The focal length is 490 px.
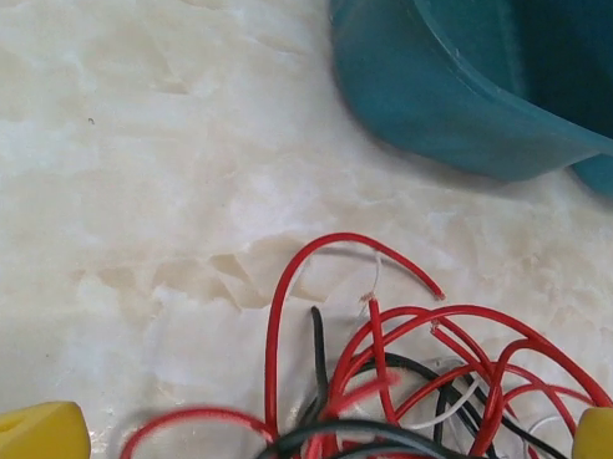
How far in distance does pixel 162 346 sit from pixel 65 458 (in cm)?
6.6

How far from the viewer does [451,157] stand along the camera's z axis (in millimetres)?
228

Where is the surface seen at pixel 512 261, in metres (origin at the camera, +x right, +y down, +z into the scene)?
(0.109, 0.017, 0.253)

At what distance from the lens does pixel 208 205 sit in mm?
178

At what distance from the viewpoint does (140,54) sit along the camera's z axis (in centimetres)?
18.5

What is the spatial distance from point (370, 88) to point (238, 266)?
0.09 m

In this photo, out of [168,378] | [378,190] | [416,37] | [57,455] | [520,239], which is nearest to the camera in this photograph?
[57,455]

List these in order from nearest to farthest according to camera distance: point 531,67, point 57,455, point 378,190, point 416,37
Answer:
point 57,455 < point 416,37 < point 378,190 < point 531,67

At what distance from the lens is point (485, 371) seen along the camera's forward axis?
0.19m

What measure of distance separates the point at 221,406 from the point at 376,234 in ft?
0.32

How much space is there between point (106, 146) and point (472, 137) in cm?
14.2

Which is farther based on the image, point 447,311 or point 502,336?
point 502,336

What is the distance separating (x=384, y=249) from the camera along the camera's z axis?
0.680 feet

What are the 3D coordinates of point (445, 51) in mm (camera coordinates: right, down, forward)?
(48, -61, 167)

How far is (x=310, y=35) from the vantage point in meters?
0.23

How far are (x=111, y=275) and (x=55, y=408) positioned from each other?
71 millimetres

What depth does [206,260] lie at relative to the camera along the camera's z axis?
6.72 inches

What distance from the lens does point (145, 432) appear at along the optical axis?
14.1 centimetres

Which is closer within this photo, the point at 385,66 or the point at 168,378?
the point at 168,378

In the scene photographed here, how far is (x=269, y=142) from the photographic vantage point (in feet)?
0.66

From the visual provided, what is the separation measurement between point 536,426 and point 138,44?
9.33 inches

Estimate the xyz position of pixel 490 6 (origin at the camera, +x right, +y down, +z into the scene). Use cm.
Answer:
(12.0, -14.5, 31.9)

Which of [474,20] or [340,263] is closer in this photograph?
[340,263]
